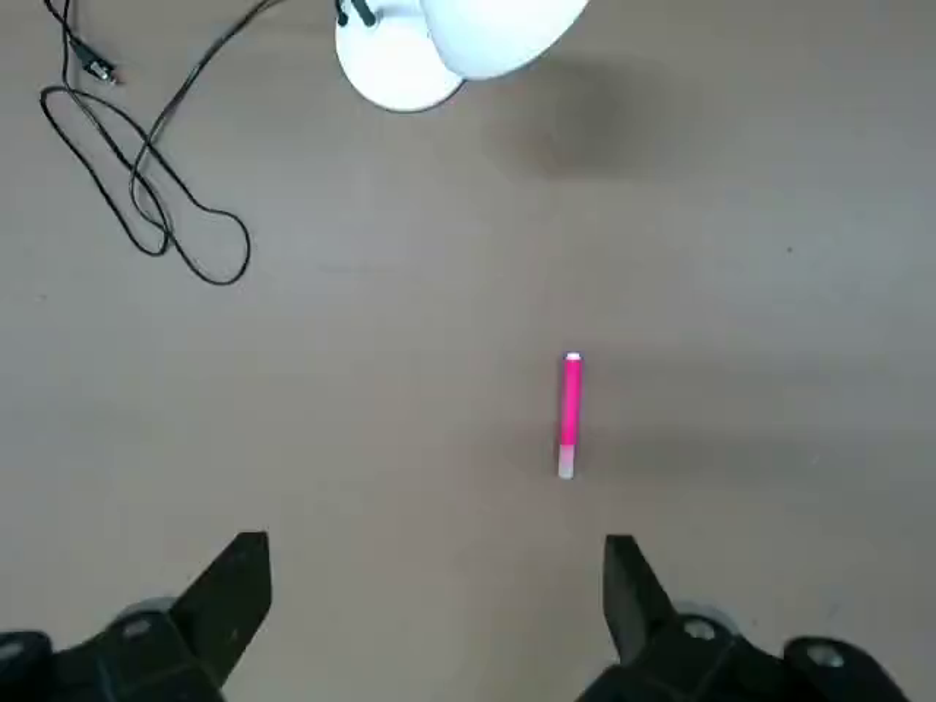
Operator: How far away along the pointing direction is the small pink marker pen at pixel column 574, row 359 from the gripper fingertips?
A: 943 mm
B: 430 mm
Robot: B: 430 mm
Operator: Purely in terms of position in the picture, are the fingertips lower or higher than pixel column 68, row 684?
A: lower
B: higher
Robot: B: higher
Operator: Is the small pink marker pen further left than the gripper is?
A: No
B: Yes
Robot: A: No
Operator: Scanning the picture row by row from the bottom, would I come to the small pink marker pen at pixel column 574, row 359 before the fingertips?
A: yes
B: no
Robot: B: no
